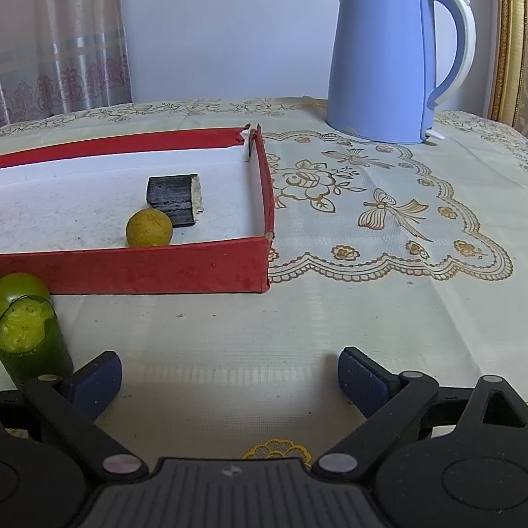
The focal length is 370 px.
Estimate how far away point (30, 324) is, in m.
0.14
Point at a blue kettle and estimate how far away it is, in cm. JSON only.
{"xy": [385, 94], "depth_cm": 39.3}
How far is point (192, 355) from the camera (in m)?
0.17
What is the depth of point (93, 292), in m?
0.20
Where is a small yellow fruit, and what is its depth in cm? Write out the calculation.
Position in the image: (150, 227)
Edges: (126, 227), (172, 227)
Span in pixels = 172 - 126 = 46 px
Real span ≈ 2.9 cm
Depth = focal length · real span / span in pixels = 370 · 2.9 / 46 = 23.3 cm
